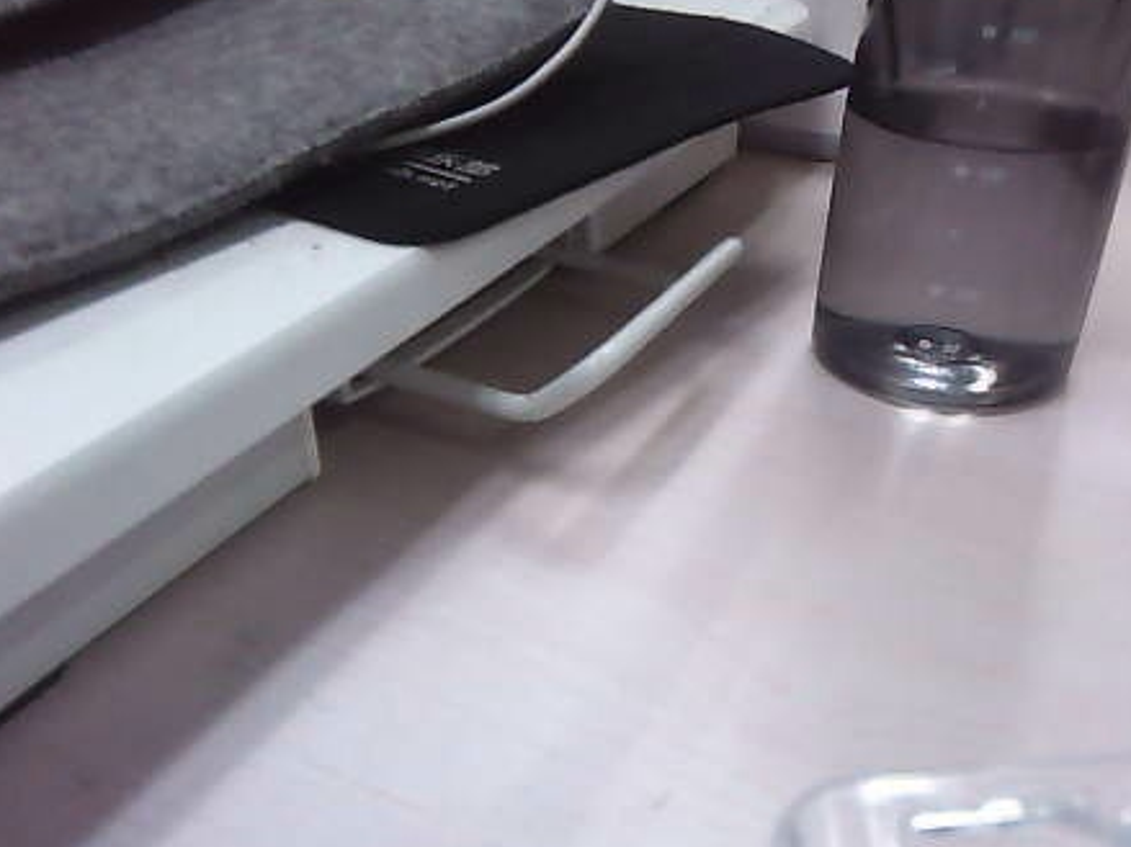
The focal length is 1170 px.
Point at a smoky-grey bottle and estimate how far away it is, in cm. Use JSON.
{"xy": [1003, 55], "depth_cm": 26.0}
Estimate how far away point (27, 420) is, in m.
0.17
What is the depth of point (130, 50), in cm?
28.6
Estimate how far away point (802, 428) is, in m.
0.30
